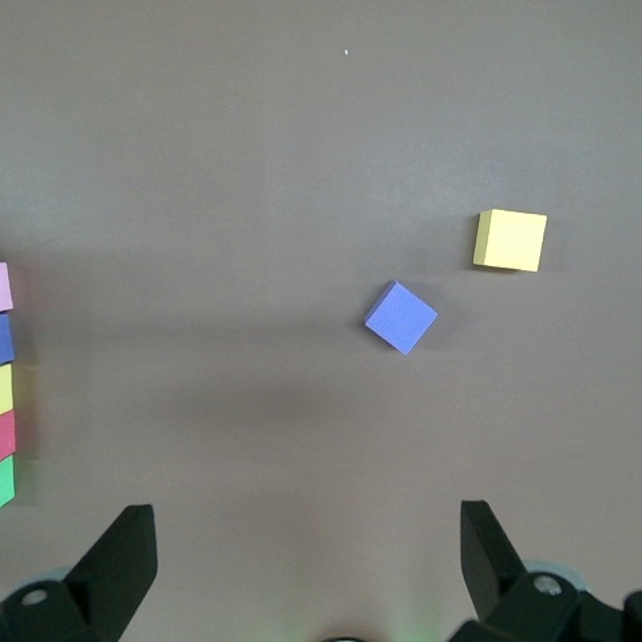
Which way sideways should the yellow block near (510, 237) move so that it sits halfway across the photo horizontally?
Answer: left
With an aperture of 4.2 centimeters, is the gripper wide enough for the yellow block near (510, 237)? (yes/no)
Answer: no
